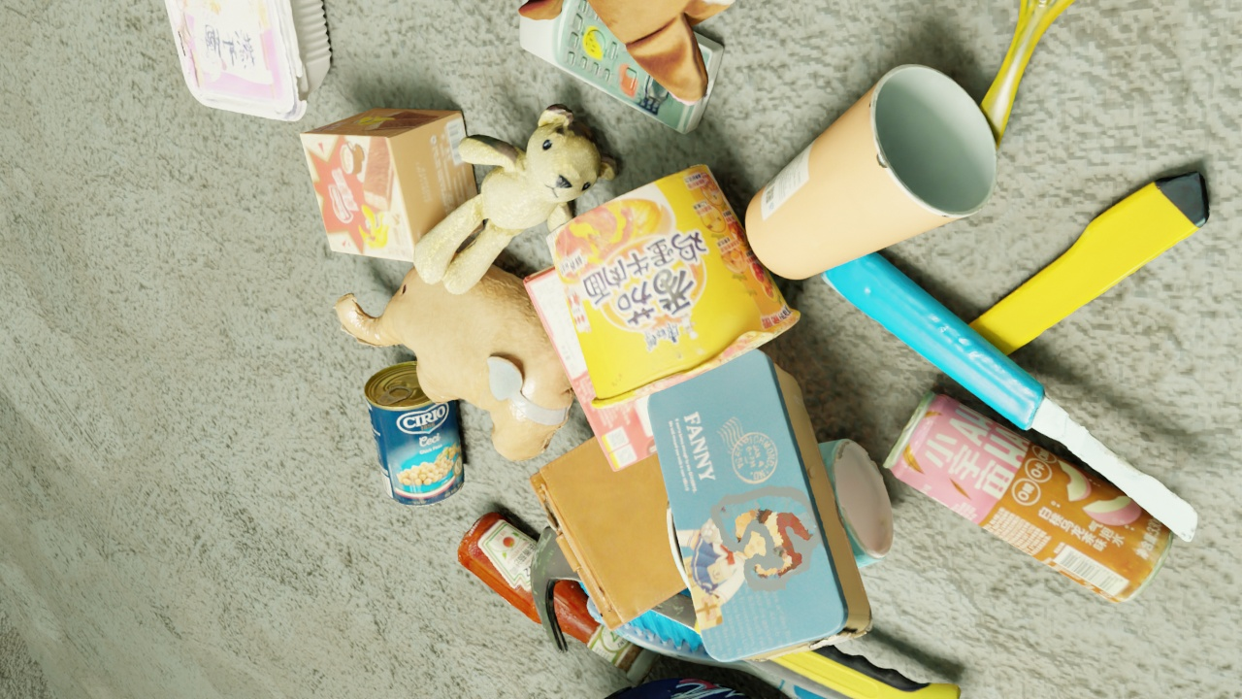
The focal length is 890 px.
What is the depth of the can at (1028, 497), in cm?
51.3
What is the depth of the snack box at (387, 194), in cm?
66.5
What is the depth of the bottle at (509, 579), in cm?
80.9
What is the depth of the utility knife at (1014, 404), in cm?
49.0
